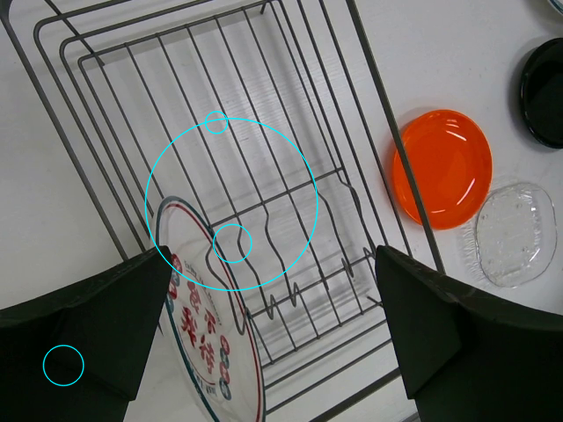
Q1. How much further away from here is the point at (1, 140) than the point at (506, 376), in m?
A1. The point at (1, 140) is farther by 0.258 m.

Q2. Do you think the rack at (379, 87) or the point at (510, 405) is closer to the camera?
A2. The point at (510, 405) is nearer.

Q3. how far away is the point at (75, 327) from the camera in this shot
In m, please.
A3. The camera is 0.082 m from the point at (75, 327).

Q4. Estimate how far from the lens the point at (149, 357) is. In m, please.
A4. About 0.371 m from the camera.

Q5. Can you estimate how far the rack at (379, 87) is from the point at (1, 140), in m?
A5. roughly 0.354 m

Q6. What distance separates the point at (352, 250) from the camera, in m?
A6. 0.425 m from the camera.

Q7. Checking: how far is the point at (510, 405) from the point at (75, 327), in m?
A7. I'd say 0.095 m.

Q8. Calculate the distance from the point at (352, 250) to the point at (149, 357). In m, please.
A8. Estimated: 0.261 m.

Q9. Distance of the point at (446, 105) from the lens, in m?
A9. The depth is 0.445 m.

